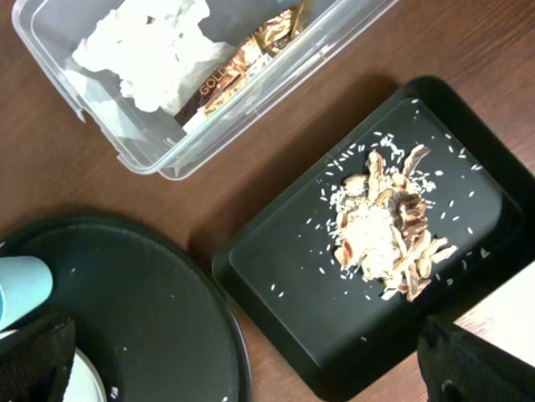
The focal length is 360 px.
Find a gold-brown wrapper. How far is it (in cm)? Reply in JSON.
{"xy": [271, 38], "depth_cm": 33.7}
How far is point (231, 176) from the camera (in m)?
0.382
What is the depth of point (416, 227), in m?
0.337
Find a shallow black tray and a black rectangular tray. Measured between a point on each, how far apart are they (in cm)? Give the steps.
Shallow black tray: pixel (159, 336), depth: about 39.6 cm
Black rectangular tray: pixel (342, 334), depth: about 36.8 cm
Difference in the image plane: about 19.4 cm
Depth difference = 39.6 - 36.8 = 2.8 cm
Straight-line distance = sqrt(difference in the image plane^2 + depth difference^2) = sqrt(19.4^2 + 2.8^2) = 19.6 cm
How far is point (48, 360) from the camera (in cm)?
8.3
